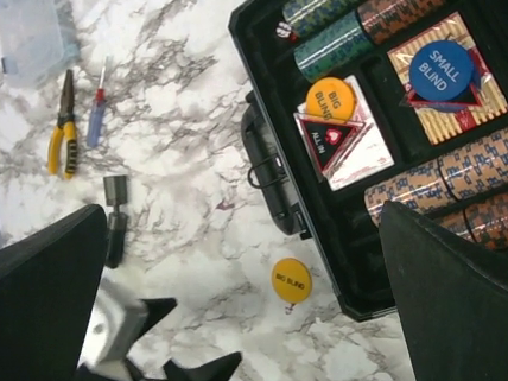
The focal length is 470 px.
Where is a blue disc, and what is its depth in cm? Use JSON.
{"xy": [440, 72], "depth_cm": 36.5}
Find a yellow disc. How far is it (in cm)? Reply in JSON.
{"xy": [290, 277], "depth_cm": 49.7}
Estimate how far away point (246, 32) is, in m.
0.474
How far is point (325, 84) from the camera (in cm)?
43.7
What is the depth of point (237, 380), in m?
0.542
